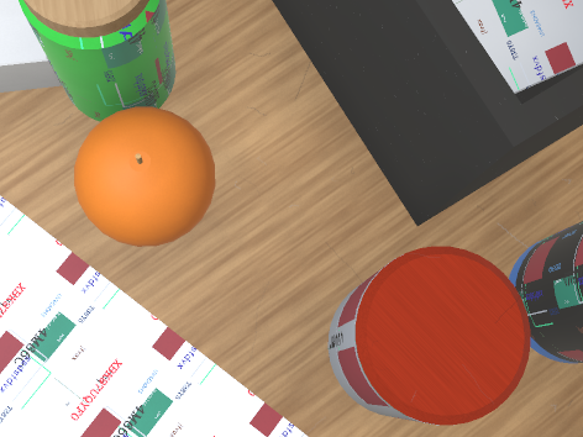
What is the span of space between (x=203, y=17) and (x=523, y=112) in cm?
23.4

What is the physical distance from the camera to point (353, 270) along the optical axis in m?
0.49

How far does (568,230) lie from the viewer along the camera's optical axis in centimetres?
44.1

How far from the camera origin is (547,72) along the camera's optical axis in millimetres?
435

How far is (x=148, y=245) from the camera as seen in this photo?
45.6 cm

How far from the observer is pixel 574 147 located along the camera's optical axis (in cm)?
51.5

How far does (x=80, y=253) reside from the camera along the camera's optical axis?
19.08 inches

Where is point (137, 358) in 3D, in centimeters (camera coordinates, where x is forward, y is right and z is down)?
(47.7, -7.9, 7.2)

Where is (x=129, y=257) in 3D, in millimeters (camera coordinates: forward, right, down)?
(486, -85, 20)

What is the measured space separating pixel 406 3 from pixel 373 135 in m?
0.14

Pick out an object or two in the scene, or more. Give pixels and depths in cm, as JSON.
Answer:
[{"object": "can", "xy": [431, 337], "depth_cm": 37.9}, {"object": "jar", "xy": [96, 6], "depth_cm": 36.5}]

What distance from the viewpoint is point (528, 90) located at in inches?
20.31

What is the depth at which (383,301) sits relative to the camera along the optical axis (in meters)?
0.38
